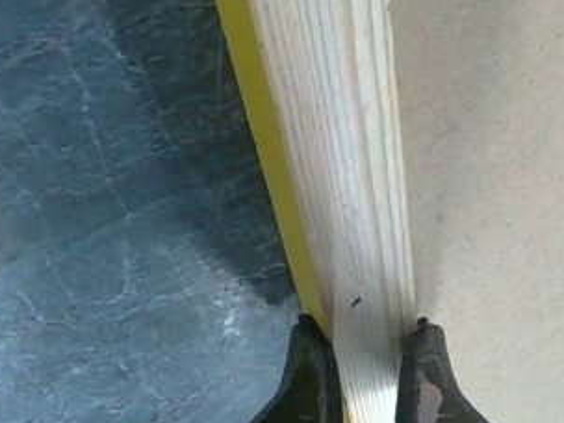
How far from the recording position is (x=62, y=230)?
0.119 metres

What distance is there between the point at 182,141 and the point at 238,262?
30 millimetres

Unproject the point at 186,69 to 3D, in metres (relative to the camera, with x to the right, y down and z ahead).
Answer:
(-0.012, -0.018, 0.107)

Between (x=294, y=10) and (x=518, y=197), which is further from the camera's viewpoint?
(x=518, y=197)

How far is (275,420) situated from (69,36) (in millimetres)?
51

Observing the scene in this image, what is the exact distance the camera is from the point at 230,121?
0.379 feet

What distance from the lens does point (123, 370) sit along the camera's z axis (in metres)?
0.147

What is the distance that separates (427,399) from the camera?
9.9 cm

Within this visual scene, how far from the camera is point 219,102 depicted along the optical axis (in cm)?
11.2

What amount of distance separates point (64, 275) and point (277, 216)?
0.033m

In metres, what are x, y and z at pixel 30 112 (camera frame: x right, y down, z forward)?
(-0.030, -0.012, 0.104)

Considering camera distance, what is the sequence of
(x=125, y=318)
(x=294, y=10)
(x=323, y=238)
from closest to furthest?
(x=294, y=10)
(x=323, y=238)
(x=125, y=318)

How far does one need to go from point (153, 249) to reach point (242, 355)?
39 millimetres

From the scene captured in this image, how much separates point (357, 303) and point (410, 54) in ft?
0.128

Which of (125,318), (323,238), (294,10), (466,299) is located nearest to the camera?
(294,10)

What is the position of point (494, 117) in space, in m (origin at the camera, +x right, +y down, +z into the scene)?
(0.035, -0.015, 0.128)

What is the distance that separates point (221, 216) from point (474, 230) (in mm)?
49

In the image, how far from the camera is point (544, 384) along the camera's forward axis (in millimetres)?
206

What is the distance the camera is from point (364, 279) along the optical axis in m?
0.123

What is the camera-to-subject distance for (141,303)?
0.447ft

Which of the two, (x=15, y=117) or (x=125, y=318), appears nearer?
(x=15, y=117)

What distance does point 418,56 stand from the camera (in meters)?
0.114
